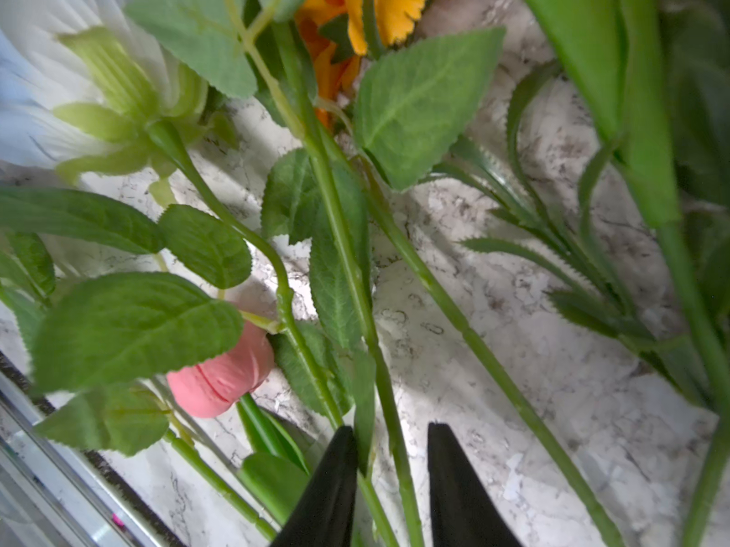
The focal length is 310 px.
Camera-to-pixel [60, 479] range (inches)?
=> ~8.1 in
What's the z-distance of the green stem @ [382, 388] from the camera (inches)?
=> ~4.0 in
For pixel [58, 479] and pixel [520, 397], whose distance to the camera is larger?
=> Pixel [58, 479]
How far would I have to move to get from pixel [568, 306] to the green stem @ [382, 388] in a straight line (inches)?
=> ~2.7 in
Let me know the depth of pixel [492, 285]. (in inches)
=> ~4.3 in
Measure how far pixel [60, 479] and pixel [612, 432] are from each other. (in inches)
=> ~11.9 in
